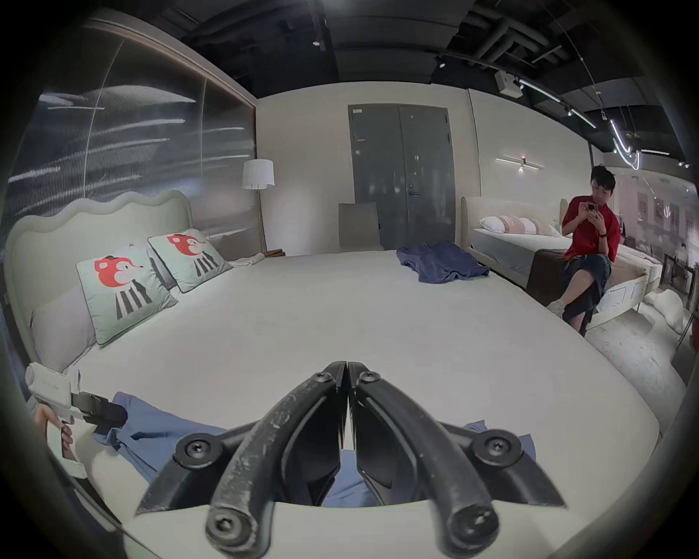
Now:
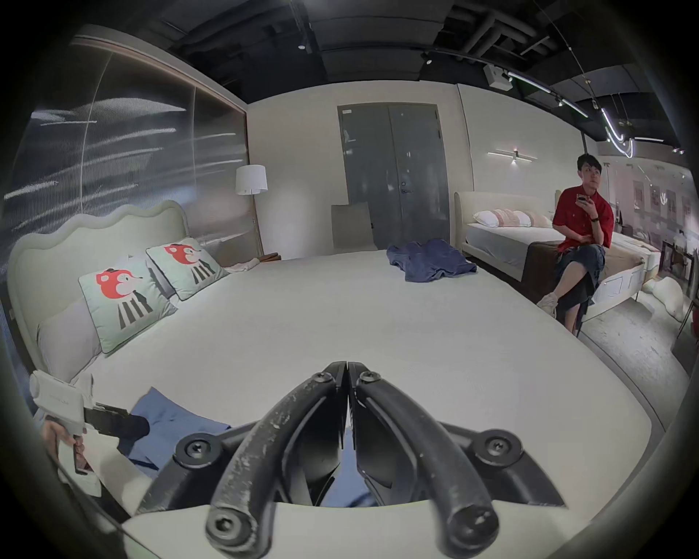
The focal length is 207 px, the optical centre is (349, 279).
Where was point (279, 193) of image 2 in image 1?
[285, 190]
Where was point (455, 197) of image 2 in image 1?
[461, 201]
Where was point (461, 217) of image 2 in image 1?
[467, 222]
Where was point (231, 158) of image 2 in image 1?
[238, 152]
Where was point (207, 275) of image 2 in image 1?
[210, 268]
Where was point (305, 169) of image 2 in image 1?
[312, 167]
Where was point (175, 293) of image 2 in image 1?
[176, 284]
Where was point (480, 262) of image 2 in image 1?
[488, 267]
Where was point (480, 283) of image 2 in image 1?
[492, 286]
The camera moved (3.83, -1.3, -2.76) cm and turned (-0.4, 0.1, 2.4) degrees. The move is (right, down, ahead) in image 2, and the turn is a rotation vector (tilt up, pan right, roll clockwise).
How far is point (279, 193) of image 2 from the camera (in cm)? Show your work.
Match in image 1: (285, 190)
Lens distortion: too large to triangulate
Estimated depth ≈ 263.8 cm
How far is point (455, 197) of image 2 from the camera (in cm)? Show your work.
Match in image 1: (461, 201)
Lens distortion: too large to triangulate
Estimated depth ≈ 255.8 cm
